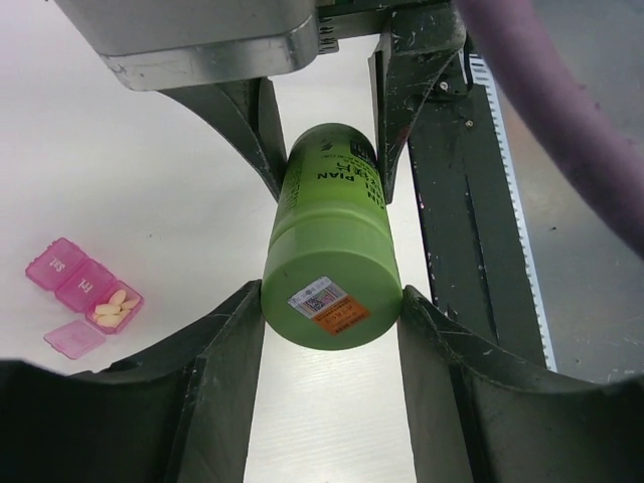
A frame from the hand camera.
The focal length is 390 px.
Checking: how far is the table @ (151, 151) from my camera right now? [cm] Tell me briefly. About 37.3cm from the camera.
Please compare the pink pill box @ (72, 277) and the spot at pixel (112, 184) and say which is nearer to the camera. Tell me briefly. Pretty sure it's the pink pill box @ (72, 277).
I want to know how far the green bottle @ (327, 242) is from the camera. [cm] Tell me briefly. About 12.3cm from the camera.
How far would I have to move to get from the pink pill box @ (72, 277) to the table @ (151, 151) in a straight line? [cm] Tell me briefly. Approximately 13.5cm.
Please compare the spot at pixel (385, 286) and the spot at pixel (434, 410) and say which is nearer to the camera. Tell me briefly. It's the spot at pixel (434, 410).
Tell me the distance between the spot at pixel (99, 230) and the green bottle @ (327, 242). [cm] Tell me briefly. Approximately 29.9cm.
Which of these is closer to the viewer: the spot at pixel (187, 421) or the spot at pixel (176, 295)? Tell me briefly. The nearer one is the spot at pixel (187, 421).
